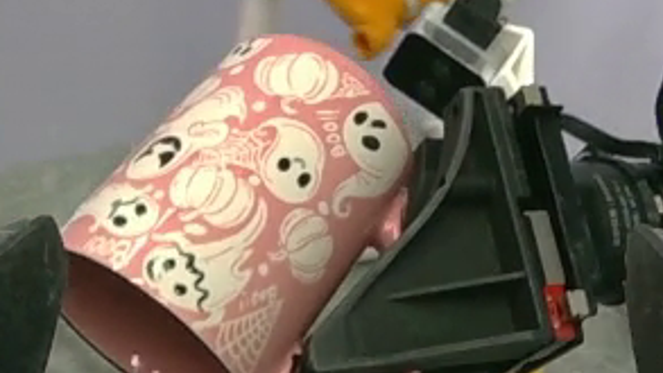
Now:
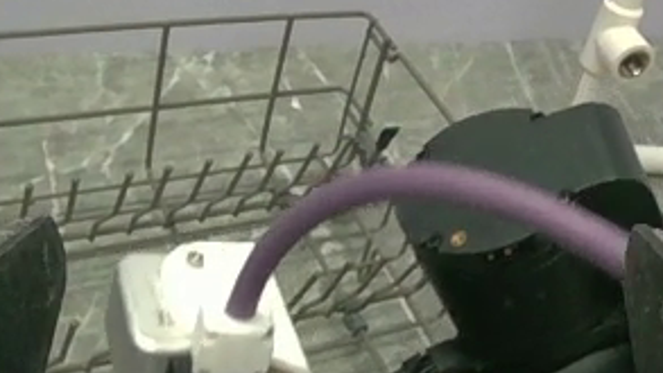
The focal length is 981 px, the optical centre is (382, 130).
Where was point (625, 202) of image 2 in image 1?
moved
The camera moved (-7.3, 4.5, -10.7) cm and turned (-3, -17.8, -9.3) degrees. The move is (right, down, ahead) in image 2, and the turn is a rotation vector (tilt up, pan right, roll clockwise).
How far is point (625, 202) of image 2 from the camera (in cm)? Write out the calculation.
Match in image 1: it moved, so can't triangulate
Depth: about 25.3 cm
